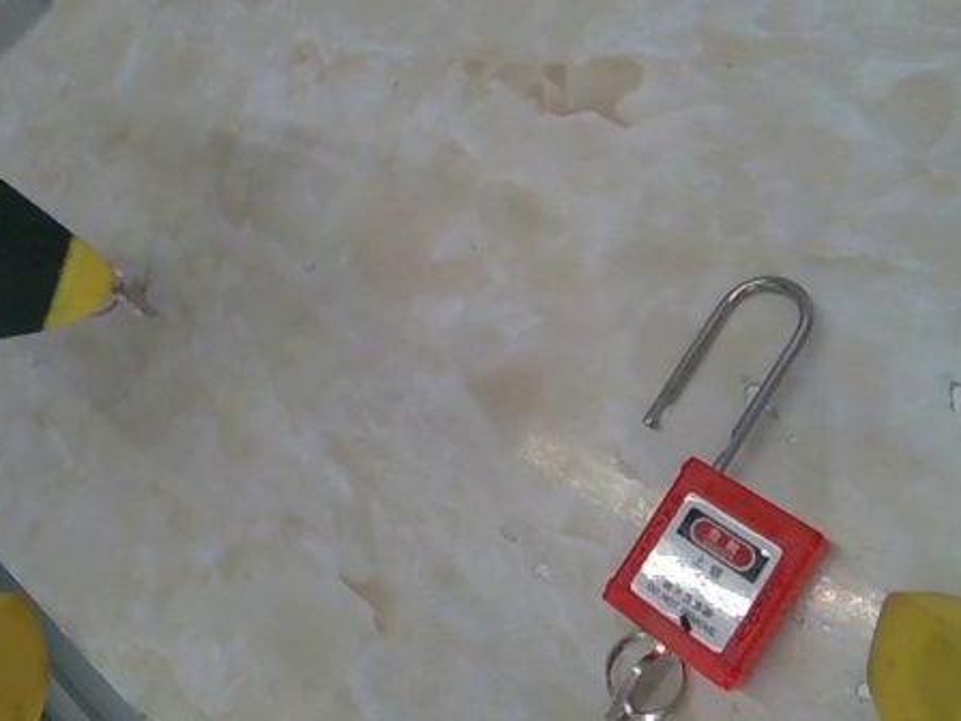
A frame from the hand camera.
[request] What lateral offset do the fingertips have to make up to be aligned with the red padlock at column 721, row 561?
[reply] Around 67 millimetres right.
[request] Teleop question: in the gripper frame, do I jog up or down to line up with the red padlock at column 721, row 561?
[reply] Shift down.
